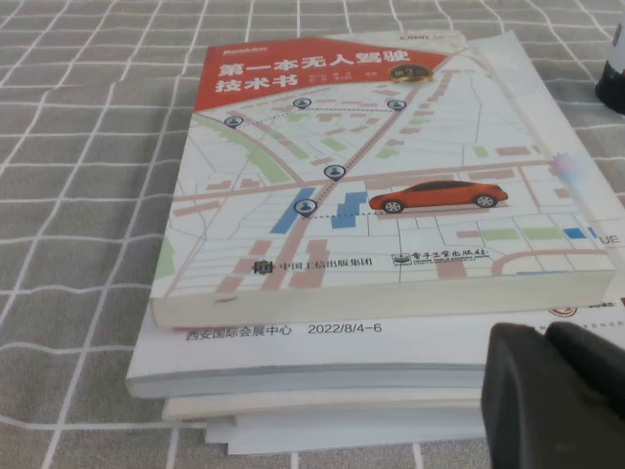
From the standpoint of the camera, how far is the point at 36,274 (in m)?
0.318

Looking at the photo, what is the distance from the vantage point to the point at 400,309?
9.17 inches

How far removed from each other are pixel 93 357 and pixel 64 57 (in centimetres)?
35.4

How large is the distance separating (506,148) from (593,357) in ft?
0.699

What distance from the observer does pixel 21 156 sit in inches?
16.00

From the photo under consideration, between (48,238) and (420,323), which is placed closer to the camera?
(420,323)

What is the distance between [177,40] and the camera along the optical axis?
558 mm

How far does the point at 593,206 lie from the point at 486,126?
0.225 ft

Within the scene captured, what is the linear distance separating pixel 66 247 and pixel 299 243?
6.23 inches

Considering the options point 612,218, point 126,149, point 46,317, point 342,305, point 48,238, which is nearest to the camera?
point 342,305

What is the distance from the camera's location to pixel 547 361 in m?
0.094

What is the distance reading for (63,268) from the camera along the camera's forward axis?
0.321 meters

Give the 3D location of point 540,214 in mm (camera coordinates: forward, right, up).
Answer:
(253, 100, 12)

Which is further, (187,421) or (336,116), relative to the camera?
(336,116)

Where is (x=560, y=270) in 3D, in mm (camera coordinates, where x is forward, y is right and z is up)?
(228, 97, -11)

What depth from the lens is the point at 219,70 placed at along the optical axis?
380 mm

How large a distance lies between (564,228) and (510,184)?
0.034 metres

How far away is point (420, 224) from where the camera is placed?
25.1cm

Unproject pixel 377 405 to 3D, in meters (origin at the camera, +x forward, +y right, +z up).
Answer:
(0.225, 0.027, -0.062)

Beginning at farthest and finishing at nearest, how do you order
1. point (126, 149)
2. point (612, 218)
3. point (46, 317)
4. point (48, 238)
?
point (126, 149) → point (48, 238) → point (46, 317) → point (612, 218)

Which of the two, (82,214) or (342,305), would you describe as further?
(82,214)

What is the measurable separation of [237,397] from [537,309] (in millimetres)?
122

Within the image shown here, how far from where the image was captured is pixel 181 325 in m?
0.234
